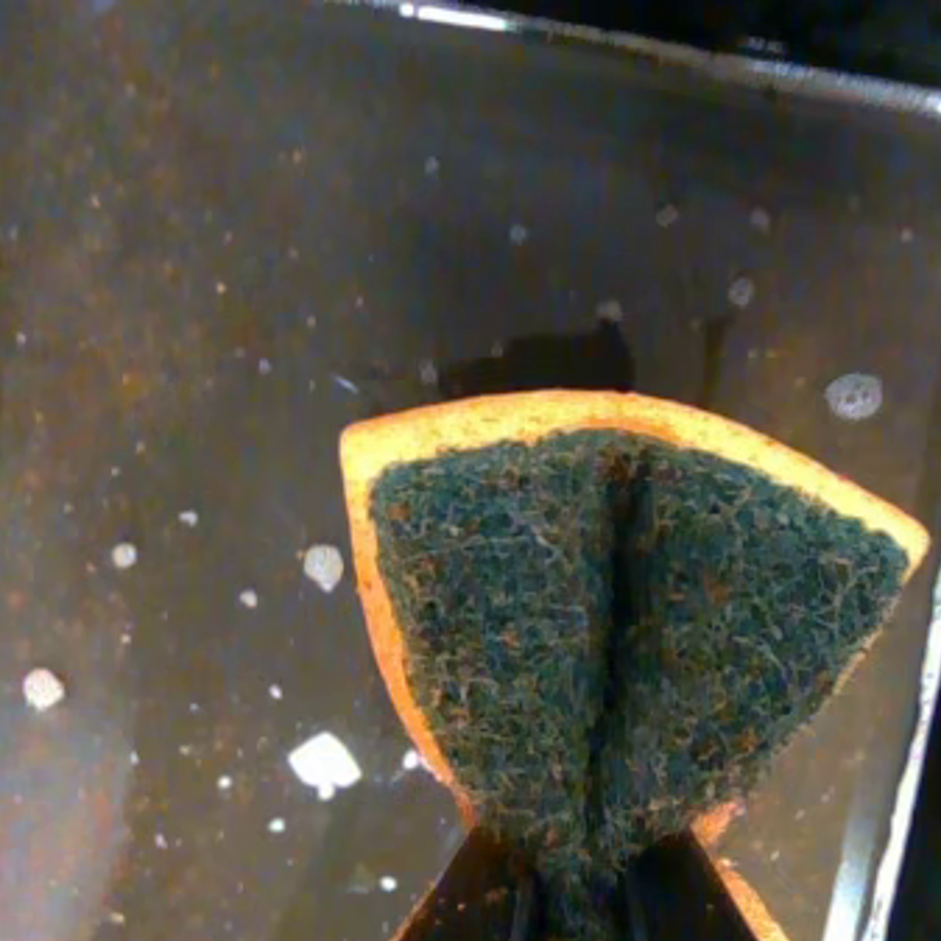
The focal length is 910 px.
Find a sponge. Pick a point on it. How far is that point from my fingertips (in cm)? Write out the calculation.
Where the fingertips would meet: at (568, 825), depth ~ 9.5 cm
Sponge: at (635, 573), depth ~ 8.4 cm
Ahead = object depth - fingertip depth = 8.4 - 9.5 = -1.1 cm
Right of the fingertips ~ 0.6 cm
Down from the fingertips ~ -2.7 cm
Distance = sqrt(ahead**2 + right**2 + down**2) = sqrt((-1.1)**2 + 0.6**2 + (-2.7)**2) = 3.0 cm
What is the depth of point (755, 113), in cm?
14.1
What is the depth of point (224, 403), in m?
0.143
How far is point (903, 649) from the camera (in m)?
0.153
